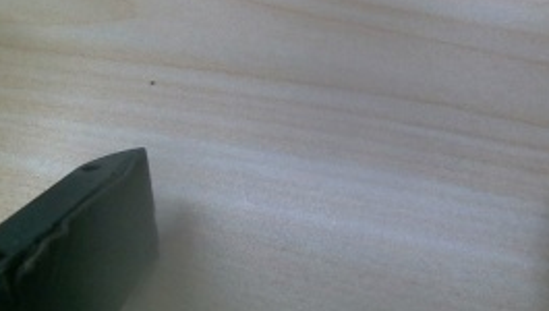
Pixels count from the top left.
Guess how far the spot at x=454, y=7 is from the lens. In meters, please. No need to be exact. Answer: 0.12 meters
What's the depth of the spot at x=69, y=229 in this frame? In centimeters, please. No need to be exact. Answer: 7 centimeters
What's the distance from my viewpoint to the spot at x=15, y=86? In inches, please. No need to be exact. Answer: 5 inches
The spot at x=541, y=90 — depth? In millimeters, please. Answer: 107 millimeters
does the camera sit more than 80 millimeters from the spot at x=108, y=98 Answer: Yes
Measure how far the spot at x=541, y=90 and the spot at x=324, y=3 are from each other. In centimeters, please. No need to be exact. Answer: 6 centimeters
